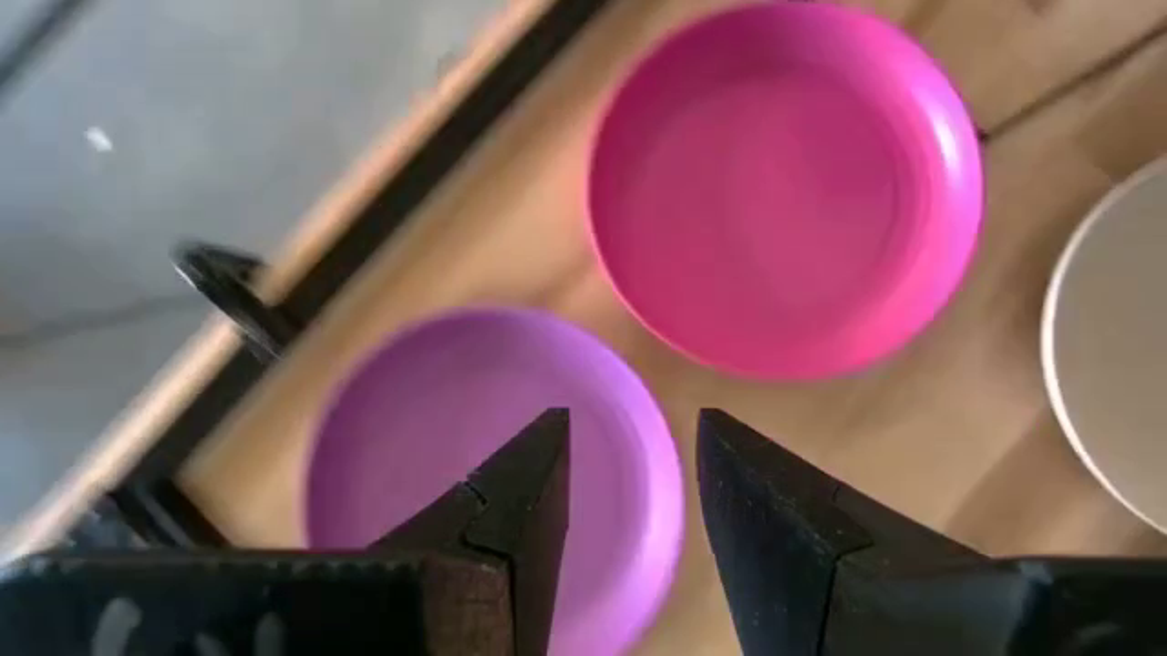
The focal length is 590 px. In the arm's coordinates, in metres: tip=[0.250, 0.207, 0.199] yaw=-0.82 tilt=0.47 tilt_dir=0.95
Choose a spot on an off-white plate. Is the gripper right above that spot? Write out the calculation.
Off-white plate: pixel (1104, 317)
Going straight down, the gripper lands at: (648, 413)
Error right in the image ≈ 0.236 m
Error up in the image ≈ 0.048 m
Image right, in the arm's axes = (cos(yaw), sin(yaw)) = (cos(-0.82), sin(-0.82)) = (0.682, -0.731)
Image up, in the arm's axes = (-sin(yaw), cos(yaw)) = (0.731, 0.682)
Move = error right * image right + error up * image up = 0.236 * (0.682, -0.731) + 0.048 * (0.731, 0.682) = (0.196, -0.140) m
New position = tip + move = (0.250, 0.207) + (0.196, -0.140) = (0.446, 0.067) m
Length of the move = sqrt(0.196^2 + (-0.140)^2) = 0.241 m
Lined up (within 0.02 m)? 0.241 >= 0.02, so no
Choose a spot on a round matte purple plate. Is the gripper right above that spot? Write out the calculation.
Round matte purple plate: pixel (480, 367)
Going straight down, the gripper lands at: (648, 413)
Error right in the image ≈ -0.090 m
Error up in the image ≈ 0.025 m
Image right, in the arm's axes = (cos(yaw), sin(yaw)) = (cos(-0.82), sin(-0.82)) = (0.682, -0.731)
Image up, in the arm's axes = (-sin(yaw), cos(yaw)) = (0.731, 0.682)
Move = error right * image right + error up * image up = -0.090 * (0.682, -0.731) + 0.025 * (0.731, 0.682) = (-0.043, 0.083) m
New position = tip + move = (0.250, 0.207) + (-0.043, 0.083) = (0.207, 0.290) m
Length of the move = sqrt((-0.043)^2 + 0.083^2) = 0.093 m
Lined up (within 0.02 m)? 0.093 >= 0.02, so no
